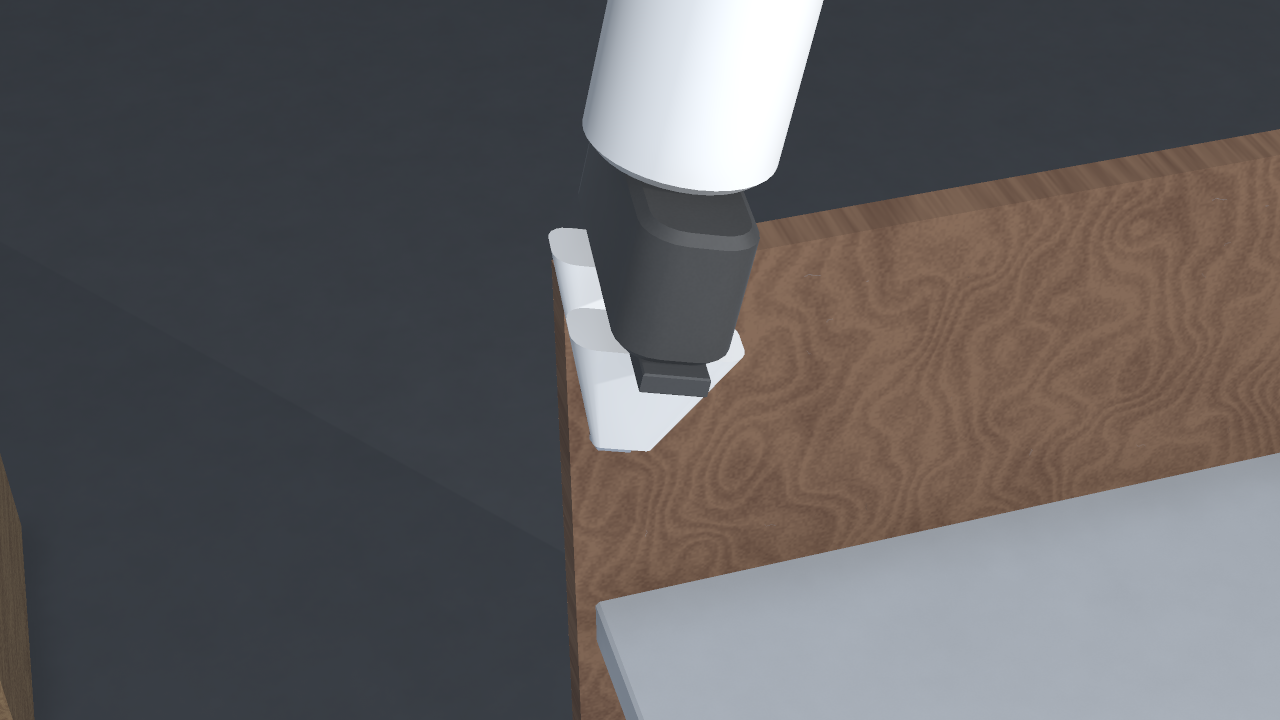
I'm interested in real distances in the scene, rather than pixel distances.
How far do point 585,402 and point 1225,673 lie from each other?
516 mm

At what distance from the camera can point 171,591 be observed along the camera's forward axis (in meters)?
2.054

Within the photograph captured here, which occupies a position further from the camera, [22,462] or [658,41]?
[22,462]

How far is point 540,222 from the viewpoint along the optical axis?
256.6 cm

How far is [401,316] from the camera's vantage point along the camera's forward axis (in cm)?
241.3

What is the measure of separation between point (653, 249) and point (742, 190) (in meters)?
0.035

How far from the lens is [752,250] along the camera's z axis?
494 millimetres

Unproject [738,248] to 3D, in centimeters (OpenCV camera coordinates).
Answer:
(2.5, -2.8, 49.0)

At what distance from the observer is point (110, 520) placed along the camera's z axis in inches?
84.15

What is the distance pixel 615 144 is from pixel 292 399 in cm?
183.9

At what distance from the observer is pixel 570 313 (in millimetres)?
531

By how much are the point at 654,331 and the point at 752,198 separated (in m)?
2.120

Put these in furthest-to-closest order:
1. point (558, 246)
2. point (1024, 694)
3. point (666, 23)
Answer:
point (1024, 694) → point (558, 246) → point (666, 23)

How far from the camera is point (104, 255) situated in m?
2.517

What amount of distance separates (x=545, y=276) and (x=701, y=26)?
2.004m

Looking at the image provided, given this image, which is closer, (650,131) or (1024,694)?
(650,131)

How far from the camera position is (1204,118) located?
2.748 m

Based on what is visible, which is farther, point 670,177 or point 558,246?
point 558,246

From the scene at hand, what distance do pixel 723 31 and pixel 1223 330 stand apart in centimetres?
58.4

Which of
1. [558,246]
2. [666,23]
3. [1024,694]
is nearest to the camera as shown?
[666,23]

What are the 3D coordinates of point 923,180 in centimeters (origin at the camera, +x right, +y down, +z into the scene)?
(38.4, -24.3, 263.4)

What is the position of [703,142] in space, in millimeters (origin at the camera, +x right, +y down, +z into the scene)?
(16, -55, 493)

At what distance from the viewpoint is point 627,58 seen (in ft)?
1.607
